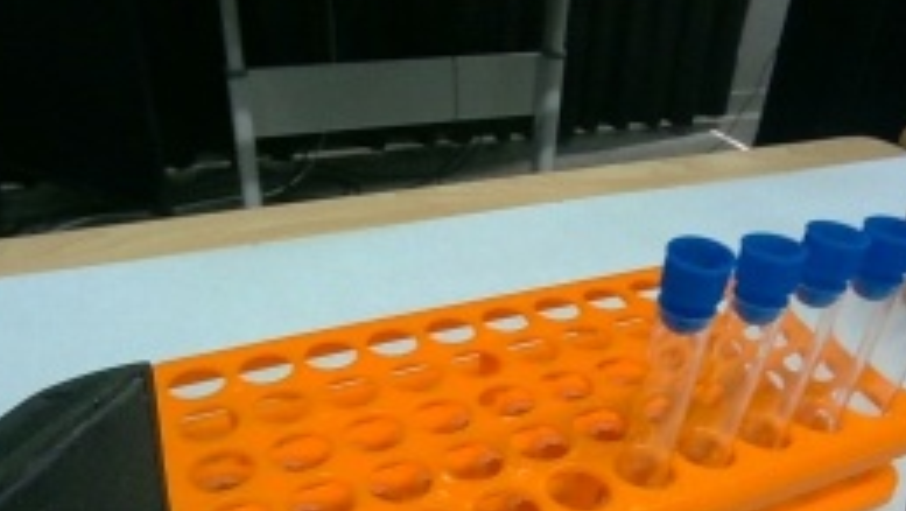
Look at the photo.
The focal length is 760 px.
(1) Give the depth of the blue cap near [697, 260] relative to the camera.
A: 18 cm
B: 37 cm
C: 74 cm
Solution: A
